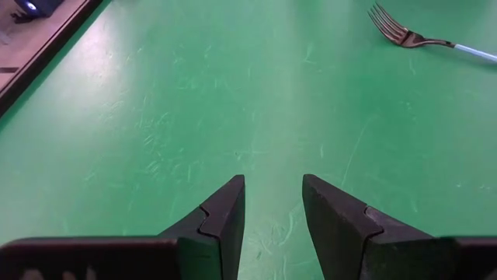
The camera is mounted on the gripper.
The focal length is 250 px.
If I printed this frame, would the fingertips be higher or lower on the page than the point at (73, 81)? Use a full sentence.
In the frame, the fingertips appear lower than the point at (73, 81).
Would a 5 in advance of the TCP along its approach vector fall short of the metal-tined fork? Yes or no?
Yes
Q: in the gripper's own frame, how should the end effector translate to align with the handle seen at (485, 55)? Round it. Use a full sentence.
In the wrist camera view, aligning the jaws with the handle seen at (485, 55) takes a move of 8 in right and 2 in up.
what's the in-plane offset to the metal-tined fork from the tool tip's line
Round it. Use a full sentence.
The end effector points straight at the metal-tined fork after shifting 6 in right and 3 in up.
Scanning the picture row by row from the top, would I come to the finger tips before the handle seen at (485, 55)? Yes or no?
No.
